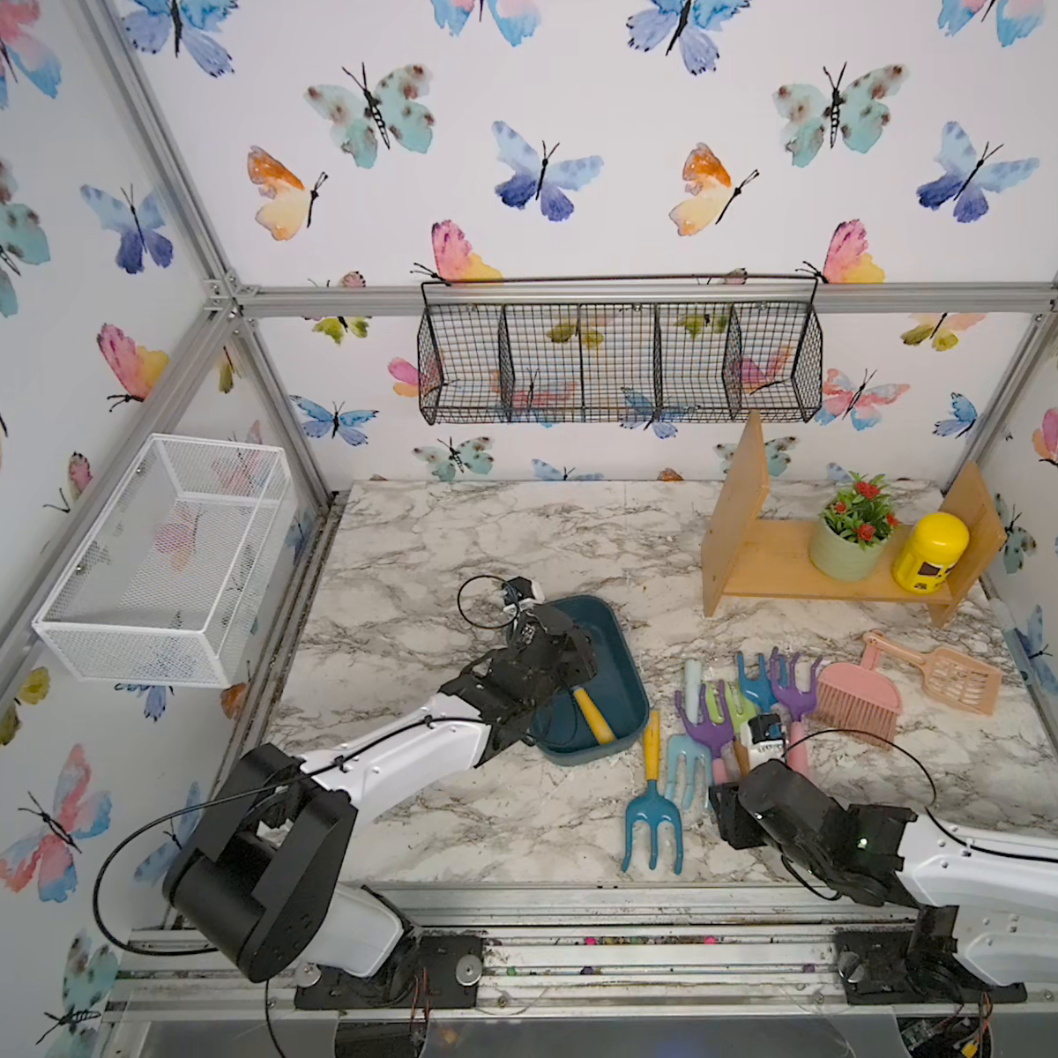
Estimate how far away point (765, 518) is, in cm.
119.3
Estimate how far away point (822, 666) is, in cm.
99.8
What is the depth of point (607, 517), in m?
1.193
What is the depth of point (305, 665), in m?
1.014
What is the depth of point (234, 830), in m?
0.444
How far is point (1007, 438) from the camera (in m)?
1.120
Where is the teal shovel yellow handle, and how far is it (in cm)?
(603, 733), 91.1 cm
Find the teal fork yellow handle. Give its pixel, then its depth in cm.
(653, 811), 85.2 cm
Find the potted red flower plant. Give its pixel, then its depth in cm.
(855, 527), 92.1 cm
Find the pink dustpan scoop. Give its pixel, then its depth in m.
(975, 686), 0.982 m
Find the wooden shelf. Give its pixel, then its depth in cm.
(746, 555), 104.7 cm
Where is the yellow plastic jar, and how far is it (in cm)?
(940, 540), 92.3 cm
